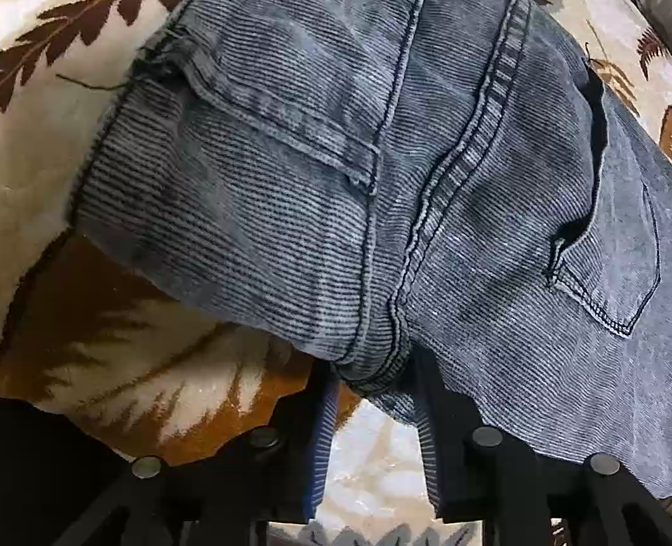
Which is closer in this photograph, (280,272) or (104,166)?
(104,166)

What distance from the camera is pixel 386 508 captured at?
5.96 inches

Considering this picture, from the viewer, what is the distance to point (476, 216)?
0.124m

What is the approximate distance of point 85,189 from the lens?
0.237 ft

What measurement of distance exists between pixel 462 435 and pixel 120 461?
0.386ft

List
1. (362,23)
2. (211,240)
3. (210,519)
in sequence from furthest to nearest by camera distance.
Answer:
(362,23) → (211,240) → (210,519)

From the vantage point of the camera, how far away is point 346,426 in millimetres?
146

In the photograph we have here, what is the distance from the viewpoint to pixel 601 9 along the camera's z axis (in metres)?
0.241

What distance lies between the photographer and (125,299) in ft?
0.386

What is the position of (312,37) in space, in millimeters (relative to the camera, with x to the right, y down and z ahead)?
(-8, -68, 98)

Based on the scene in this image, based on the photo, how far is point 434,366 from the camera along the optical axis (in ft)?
0.346

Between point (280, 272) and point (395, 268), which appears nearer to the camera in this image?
point (280, 272)

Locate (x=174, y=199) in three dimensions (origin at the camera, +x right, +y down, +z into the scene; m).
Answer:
(-0.036, -0.016, 0.081)

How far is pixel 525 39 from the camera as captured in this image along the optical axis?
0.377 feet

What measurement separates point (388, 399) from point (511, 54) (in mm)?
127

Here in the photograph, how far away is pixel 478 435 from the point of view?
74 millimetres

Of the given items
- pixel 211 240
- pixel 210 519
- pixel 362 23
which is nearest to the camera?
pixel 210 519

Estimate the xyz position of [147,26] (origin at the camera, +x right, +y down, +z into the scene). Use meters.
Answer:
(-0.076, -0.093, 0.116)

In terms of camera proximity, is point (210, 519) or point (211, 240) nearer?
point (210, 519)

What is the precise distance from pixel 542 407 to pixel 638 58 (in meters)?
0.376

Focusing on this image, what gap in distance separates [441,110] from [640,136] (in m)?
0.149

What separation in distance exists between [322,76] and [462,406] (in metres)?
0.095
